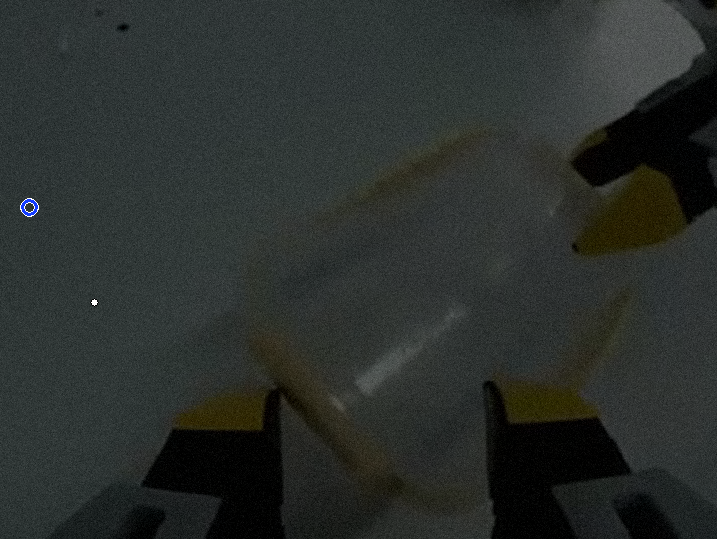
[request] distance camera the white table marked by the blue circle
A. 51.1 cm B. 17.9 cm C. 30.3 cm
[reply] B
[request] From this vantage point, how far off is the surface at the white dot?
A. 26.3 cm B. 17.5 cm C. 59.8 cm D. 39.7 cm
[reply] B
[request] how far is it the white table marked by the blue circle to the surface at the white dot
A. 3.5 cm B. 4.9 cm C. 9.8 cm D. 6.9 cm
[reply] D
